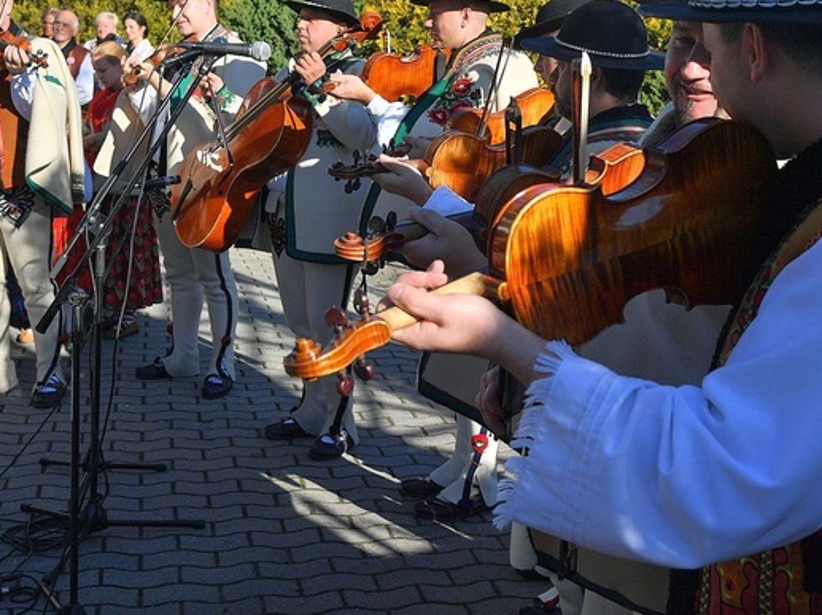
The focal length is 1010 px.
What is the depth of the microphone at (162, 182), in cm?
371.3
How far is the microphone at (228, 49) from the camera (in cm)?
363.1
